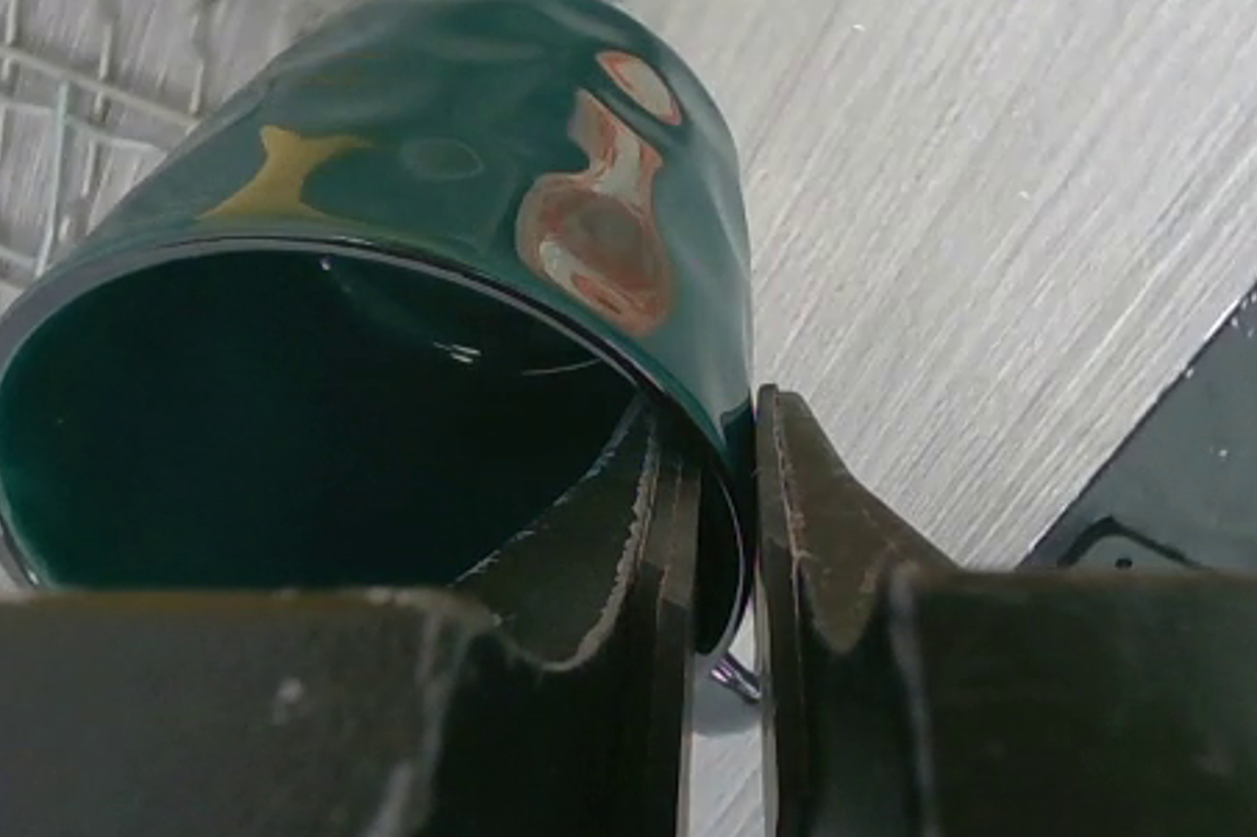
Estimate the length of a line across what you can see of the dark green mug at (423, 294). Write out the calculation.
True size ≈ 7.6 cm
Edge pixels: (65, 256), (748, 329)
Size in the image = √((748 - 65)² + (329 - 256)²) = 687 px
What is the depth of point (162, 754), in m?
0.03
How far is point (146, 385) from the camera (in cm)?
14.4
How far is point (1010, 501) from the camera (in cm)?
39.3
